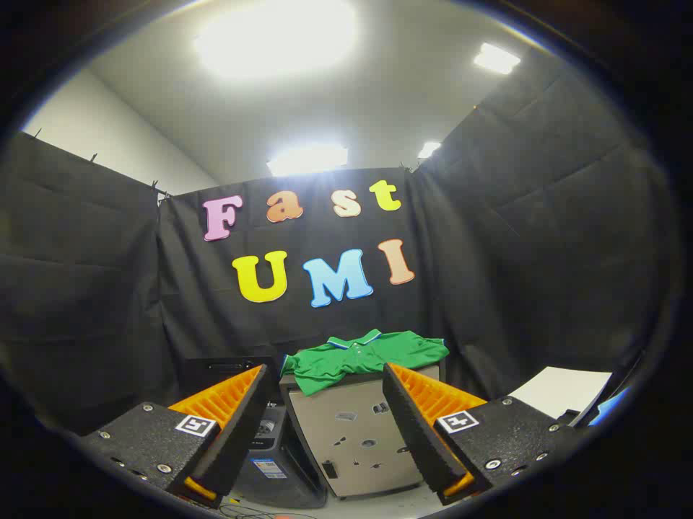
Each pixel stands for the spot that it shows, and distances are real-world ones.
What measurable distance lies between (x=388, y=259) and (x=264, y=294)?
2.480 feet

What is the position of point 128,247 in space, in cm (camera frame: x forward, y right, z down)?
(81.7, -110.6, -8.9)

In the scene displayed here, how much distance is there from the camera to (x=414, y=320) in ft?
4.23

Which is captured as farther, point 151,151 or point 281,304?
point 151,151

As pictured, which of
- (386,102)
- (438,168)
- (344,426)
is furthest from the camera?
(386,102)

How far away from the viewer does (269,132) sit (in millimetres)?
2470

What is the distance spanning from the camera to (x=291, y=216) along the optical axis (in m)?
1.43

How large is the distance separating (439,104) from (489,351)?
3.15 meters

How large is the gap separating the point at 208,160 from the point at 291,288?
9.021 feet

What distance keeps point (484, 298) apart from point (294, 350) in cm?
106.9

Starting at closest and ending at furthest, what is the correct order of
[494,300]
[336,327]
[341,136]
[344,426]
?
[344,426], [494,300], [336,327], [341,136]

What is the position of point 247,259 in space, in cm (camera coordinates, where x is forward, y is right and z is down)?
(129.4, -57.2, -0.1)

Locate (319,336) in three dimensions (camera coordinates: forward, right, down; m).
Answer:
(1.225, -0.144, 0.482)

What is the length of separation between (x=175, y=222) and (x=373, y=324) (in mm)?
1390

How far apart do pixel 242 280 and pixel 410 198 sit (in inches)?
49.56

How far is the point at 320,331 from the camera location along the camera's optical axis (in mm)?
1235

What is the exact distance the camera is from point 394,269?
1369mm

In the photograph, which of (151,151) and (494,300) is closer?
(494,300)

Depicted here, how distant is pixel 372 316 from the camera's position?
1274 millimetres

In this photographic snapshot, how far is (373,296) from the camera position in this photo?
130.7 centimetres

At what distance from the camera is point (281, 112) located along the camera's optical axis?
215.9 centimetres

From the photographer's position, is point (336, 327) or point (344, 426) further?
point (336, 327)

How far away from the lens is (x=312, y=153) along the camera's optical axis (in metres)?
3.10
